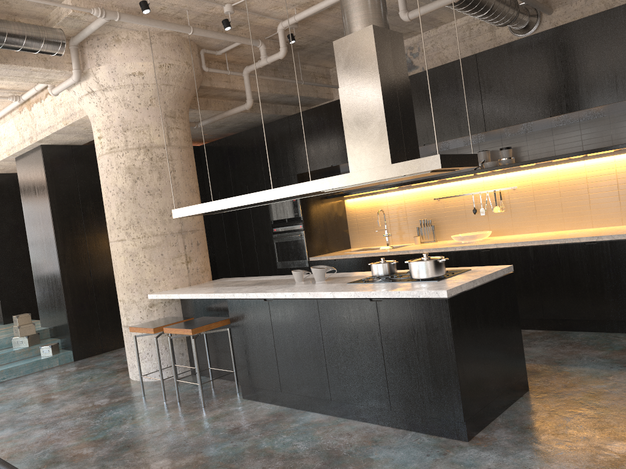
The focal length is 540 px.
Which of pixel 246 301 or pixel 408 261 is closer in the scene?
pixel 408 261

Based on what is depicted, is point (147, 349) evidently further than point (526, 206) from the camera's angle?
No

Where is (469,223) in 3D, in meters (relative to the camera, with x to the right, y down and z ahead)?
(2.08, -0.14, 7.21)

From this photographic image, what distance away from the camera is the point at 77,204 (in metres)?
7.71

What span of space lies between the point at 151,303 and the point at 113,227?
0.94 m

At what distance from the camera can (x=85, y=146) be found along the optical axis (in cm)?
786

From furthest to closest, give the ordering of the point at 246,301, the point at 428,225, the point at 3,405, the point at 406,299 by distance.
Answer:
the point at 428,225, the point at 3,405, the point at 246,301, the point at 406,299

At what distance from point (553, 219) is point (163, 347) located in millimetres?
4734

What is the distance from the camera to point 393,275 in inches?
170

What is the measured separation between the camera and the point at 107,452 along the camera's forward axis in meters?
3.98

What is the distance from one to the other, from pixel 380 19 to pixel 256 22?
267 cm

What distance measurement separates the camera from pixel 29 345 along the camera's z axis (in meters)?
7.41

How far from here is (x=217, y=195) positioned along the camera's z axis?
9.14 metres

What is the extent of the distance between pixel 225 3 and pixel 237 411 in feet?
13.0

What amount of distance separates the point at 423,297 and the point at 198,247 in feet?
11.1

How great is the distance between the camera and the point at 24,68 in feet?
17.2

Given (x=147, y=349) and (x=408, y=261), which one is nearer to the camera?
(x=408, y=261)

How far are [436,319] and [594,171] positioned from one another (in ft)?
12.6

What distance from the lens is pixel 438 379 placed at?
11.2ft

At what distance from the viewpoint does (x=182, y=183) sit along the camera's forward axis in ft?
19.7

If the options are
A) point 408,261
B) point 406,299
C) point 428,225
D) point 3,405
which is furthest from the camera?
point 428,225

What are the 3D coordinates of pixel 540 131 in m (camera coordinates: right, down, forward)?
(2.71, -1.23, 6.46)

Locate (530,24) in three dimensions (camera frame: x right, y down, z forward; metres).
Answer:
(2.52, -2.44, 6.28)
